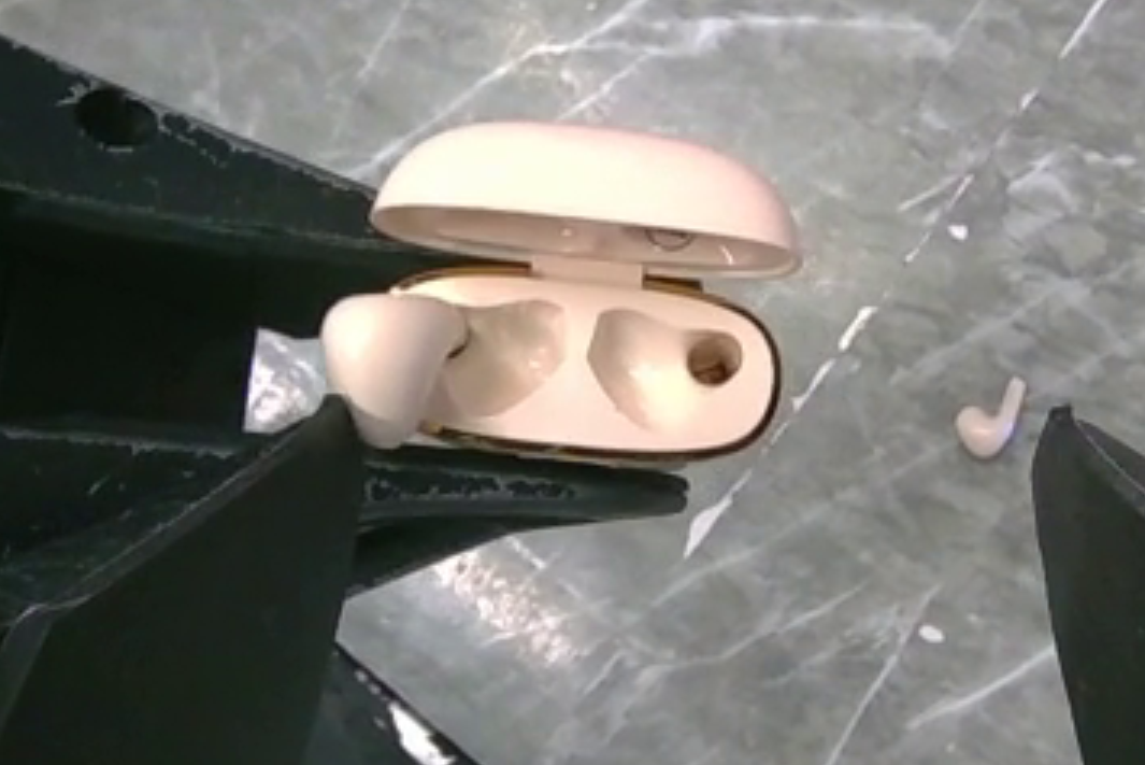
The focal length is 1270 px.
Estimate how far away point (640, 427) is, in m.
0.163
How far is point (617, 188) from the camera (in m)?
0.150
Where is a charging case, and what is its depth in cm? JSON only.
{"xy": [601, 356], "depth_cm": 16.5}
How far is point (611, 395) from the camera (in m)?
0.165
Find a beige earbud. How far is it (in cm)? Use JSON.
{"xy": [982, 430], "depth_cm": 43.9}
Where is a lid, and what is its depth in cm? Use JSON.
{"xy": [501, 188], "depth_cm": 15.0}
